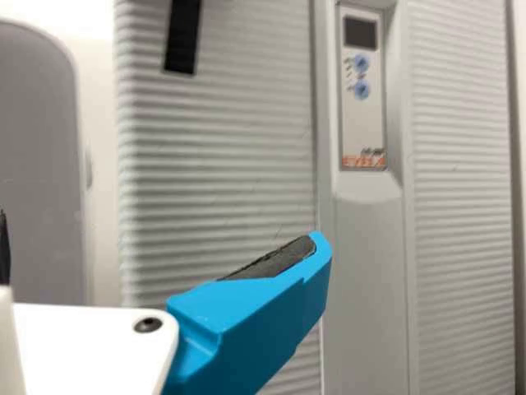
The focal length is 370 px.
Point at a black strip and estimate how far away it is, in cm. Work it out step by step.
Pixel: (182, 43)
Endpoints: (168, 34), (197, 37)
Apparent size = sqrt((197 - 168)^2 + (37 - 34)^2) = 29 px
Actual size ≈ 1.3 cm
Depth = focal length * actual size / apparent size = 370 * 1.3 / 29 = 16.6 cm
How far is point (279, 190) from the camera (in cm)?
18.4
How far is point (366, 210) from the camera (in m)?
0.195
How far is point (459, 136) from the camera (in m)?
0.213
